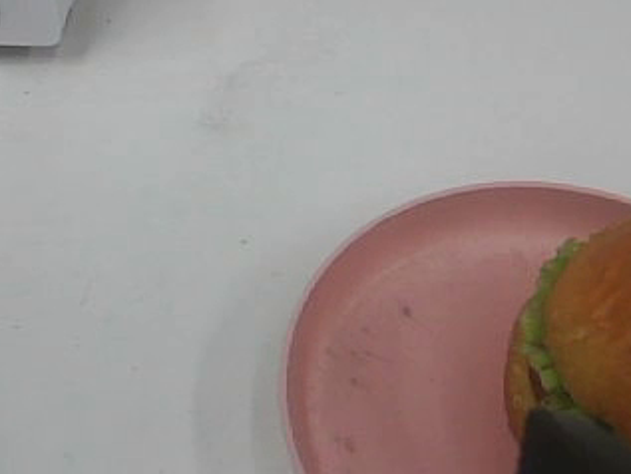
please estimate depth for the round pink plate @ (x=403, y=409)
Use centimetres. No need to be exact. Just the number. 39
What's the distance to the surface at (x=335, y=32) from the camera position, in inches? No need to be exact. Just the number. 22
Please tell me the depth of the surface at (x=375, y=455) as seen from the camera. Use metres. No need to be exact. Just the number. 0.38
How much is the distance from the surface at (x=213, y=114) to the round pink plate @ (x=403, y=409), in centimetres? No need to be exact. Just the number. 19
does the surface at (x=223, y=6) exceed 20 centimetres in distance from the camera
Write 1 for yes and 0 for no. 1
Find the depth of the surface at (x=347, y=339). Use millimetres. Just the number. 410
